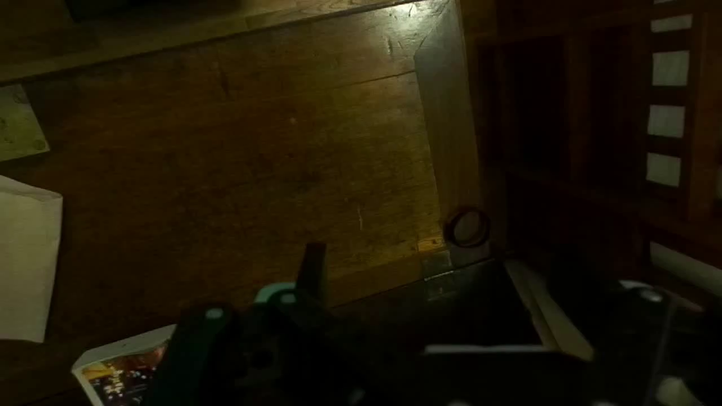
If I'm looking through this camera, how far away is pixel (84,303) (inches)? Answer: The depth is 18 inches.
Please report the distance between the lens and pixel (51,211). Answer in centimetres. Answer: Its depth is about 43 centimetres.
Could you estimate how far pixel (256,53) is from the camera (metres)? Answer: Estimated at 0.42 metres.
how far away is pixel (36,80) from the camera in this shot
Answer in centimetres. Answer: The camera is 39 centimetres from pixel (36,80).
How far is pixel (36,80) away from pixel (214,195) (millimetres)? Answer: 192 millimetres
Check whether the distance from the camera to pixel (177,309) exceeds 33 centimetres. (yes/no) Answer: yes
